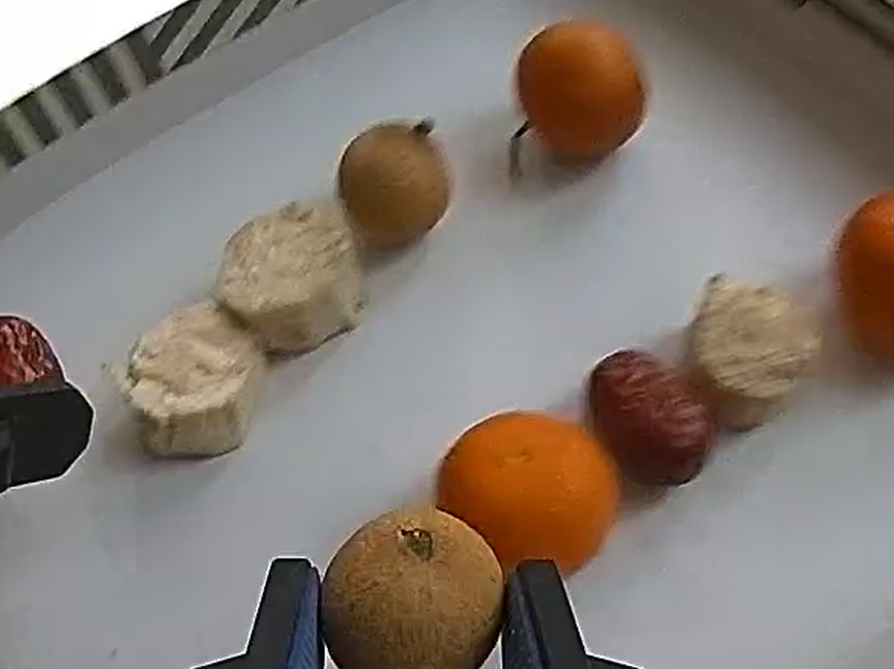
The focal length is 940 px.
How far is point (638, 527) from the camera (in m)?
0.169
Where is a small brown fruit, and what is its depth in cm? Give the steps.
Location: (416, 580)
Endpoints: (321, 604), (501, 604)
Size in pixels = 501 - 321 = 180 px
True size ~ 2.2 cm
Distance from the camera = focal length * true size / size in pixels = 940 * 2.2 / 180 = 11.5 cm
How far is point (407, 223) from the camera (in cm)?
20.2
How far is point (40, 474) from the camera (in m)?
0.156
